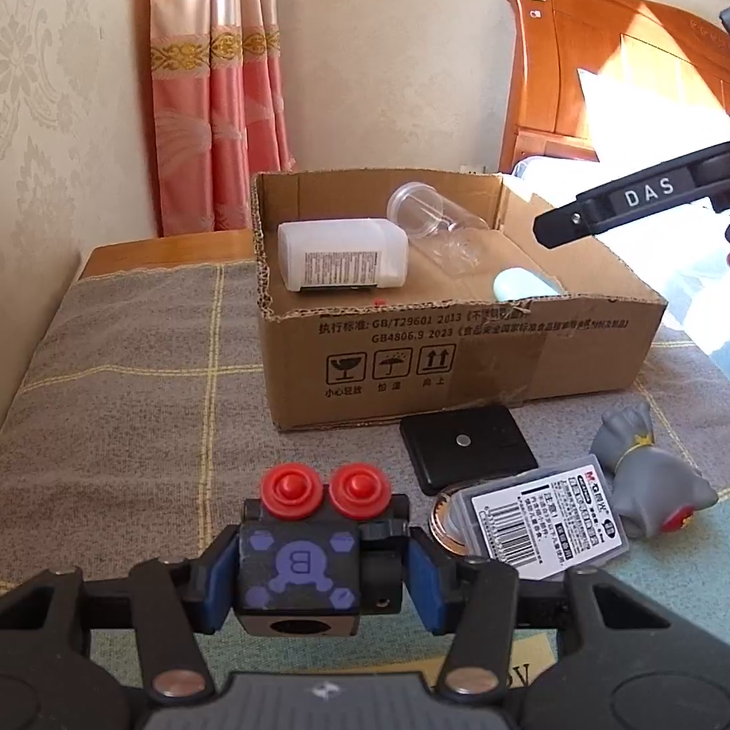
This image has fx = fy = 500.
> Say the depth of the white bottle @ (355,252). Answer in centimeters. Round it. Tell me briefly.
The white bottle @ (355,252) sits 32 centimeters from the camera.
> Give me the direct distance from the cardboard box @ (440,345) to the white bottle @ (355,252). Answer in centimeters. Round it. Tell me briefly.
Between the cardboard box @ (440,345) and the white bottle @ (355,252), the distance is 11 centimeters.
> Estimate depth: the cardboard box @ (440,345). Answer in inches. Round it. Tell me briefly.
Relative to the camera, the cardboard box @ (440,345) sits at a depth of 10 inches.
